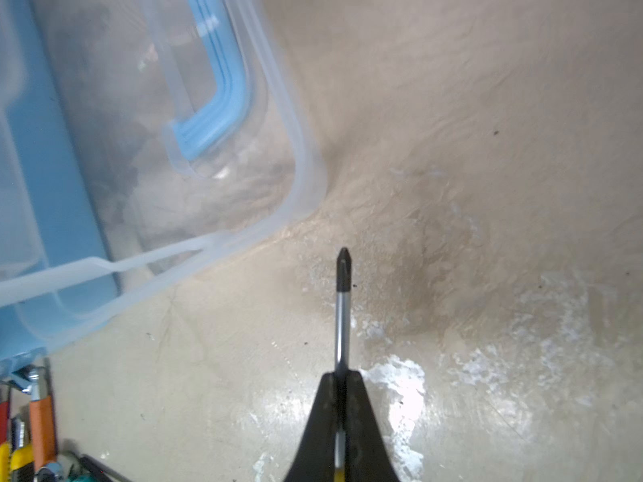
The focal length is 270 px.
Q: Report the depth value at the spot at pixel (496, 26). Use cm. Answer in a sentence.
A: The spot at pixel (496, 26) lies at roughly 11.3 cm from the camera.
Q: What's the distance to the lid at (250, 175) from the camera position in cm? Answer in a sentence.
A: The distance from the camera to the lid at (250, 175) comes out to 15.9 cm.
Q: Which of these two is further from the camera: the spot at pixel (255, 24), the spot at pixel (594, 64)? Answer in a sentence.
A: Checking the spot at pixel (255, 24) against the spot at pixel (594, 64), the farther from the camera turns out to be the spot at pixel (255, 24).
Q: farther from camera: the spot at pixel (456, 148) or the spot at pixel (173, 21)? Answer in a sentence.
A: Between the spot at pixel (173, 21) and the spot at pixel (456, 148), the one that lies farther from the camera is the spot at pixel (173, 21).
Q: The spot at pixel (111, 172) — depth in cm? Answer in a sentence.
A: In camera coordinates, the spot at pixel (111, 172) has a depth of 19.6 cm.
